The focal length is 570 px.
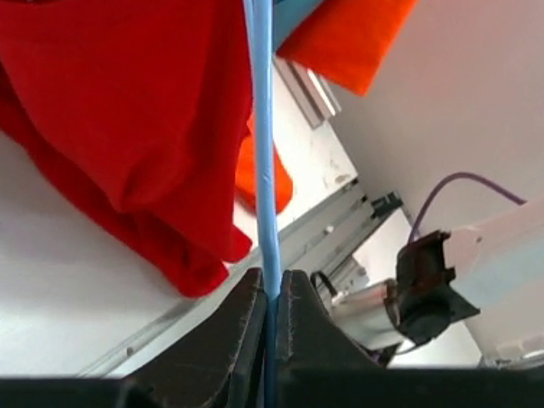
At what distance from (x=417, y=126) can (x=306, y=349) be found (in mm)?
758

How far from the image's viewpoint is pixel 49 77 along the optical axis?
1.082ft

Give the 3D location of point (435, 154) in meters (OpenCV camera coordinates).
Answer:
(0.237, -0.071, 0.813)

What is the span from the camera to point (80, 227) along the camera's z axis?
0.44 metres

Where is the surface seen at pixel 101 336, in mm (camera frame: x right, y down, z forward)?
(-124, 97, 414)

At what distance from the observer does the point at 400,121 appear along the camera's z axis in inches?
32.11

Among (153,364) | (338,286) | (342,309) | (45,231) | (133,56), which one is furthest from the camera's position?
(338,286)

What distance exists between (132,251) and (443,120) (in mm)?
503

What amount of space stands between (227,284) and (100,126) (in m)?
0.23

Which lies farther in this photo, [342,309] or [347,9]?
[342,309]

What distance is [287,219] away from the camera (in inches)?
25.71

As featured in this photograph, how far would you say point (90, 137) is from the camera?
0.35m

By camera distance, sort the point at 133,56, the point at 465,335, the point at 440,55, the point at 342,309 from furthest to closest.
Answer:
1. the point at 465,335
2. the point at 440,55
3. the point at 342,309
4. the point at 133,56

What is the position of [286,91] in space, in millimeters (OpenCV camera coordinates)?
(20, -152, 772)

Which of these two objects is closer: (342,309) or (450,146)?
(342,309)

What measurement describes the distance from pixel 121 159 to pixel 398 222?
573mm

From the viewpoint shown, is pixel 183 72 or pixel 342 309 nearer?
pixel 183 72

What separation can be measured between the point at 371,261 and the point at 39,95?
511 mm

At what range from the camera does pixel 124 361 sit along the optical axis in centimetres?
42.0

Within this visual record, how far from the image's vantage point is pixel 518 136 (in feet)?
2.46

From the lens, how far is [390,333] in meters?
0.57

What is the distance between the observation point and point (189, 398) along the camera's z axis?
0.07 metres
